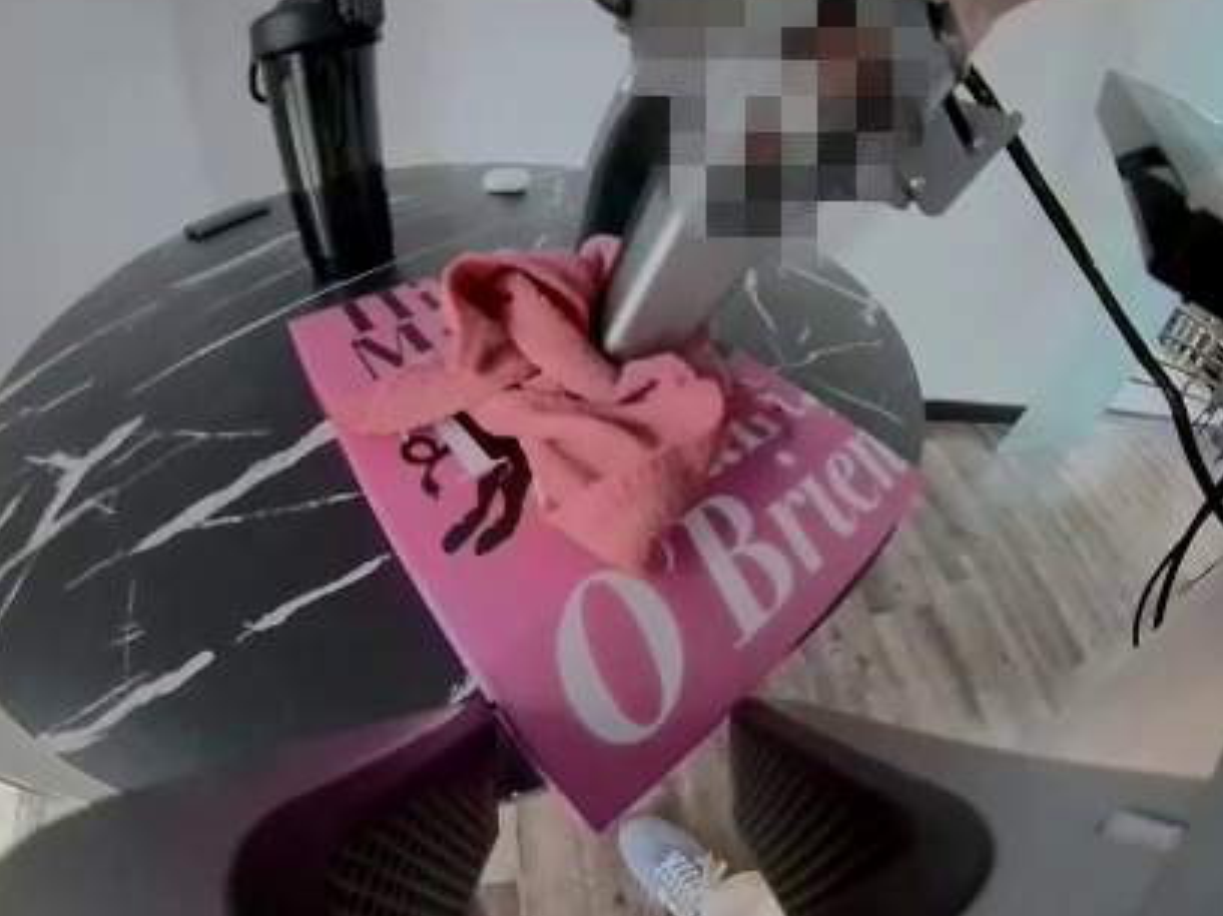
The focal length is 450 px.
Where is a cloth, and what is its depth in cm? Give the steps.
Pixel: (551, 409)
Endpoints: (445, 319), (718, 458)
Size in the image = √((718 − 445)² + (458 − 319)²) = 306 px
True size ≈ 8.1 cm
Distance = focal length × true size / size in the image = 450 × 8.1 / 306 = 11.9 cm
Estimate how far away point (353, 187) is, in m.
0.265
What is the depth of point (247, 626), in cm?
12.4
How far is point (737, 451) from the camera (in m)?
0.150
